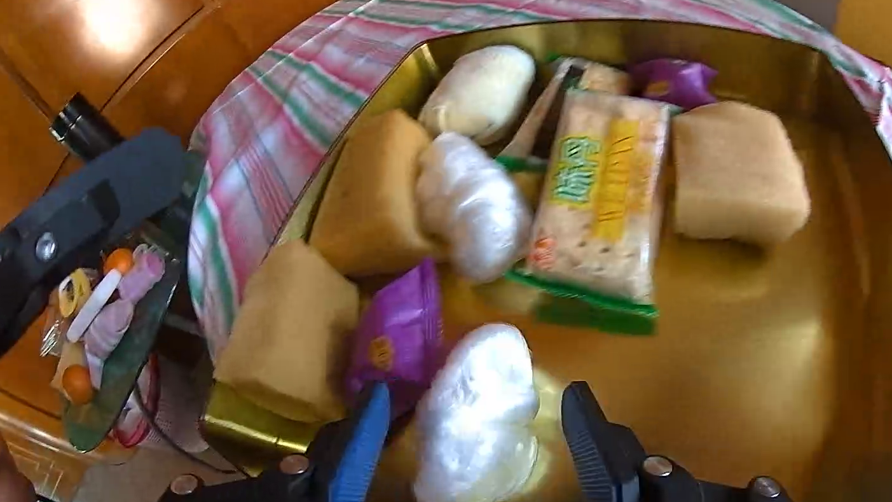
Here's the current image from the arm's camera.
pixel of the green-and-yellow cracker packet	<603, 196>
